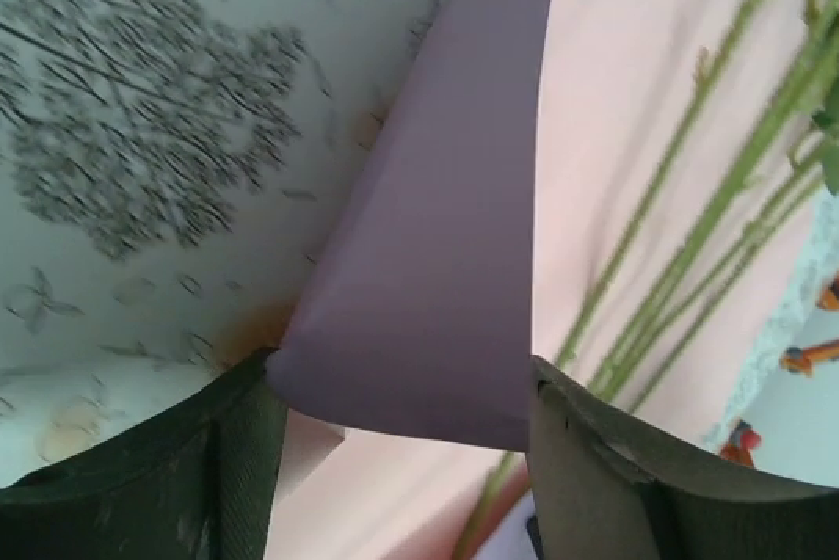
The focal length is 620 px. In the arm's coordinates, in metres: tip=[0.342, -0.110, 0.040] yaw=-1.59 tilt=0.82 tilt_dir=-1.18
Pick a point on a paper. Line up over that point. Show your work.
Paper: at (433, 269)
Where the gripper would land: (400, 362)
Offset right in the picture: about 0.005 m
Offset up in the picture: about 0.026 m
Picture right, in the arm's axes = (cos(yaw), sin(yaw)) = (cos(-1.59), sin(-1.59)) = (-0.019, -1.000)
Picture up, in the arm's axes = (-sin(yaw), cos(yaw)) = (1.000, -0.019)
Move = offset right * picture right + offset up * picture up = 0.005 * (-0.019, -1.000) + 0.026 * (1.000, -0.019) = (0.026, -0.005) m
New position = tip + move = (0.342, -0.110) + (0.026, -0.005) = (0.368, -0.115) m
Distance to move = sqrt(0.026^2 + (-0.005)^2) = 0.026 m
Lined up before the move (within 0.02 m)? 0.026 >= 0.02, so no
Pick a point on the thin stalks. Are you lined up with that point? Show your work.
Thin stalks: at (711, 215)
Where the gripper would land: (400, 362)
Offset right in the picture: about 0.260 m
Offset up in the picture: about -0.058 m (measured parallel to the ground, though from here the point appears above the landing spot)
Picture right, in the arm's axes = (cos(yaw), sin(yaw)) = (cos(-1.59), sin(-1.59)) = (-0.019, -1.000)
Picture up, in the arm's axes = (-sin(yaw), cos(yaw)) = (1.000, -0.019)
Move = offset right * picture right + offset up * picture up = 0.260 * (-0.019, -1.000) + (-0.058) * (1.000, -0.019) = (-0.063, -0.259) m
New position = tip + move = (0.342, -0.110) + (-0.063, -0.259) = (0.279, -0.369) m
Distance to move = sqrt((-0.063)^2 + (-0.259)^2) = 0.267 m
Lined up (within 0.02 m)? 0.267 >= 0.02, so no
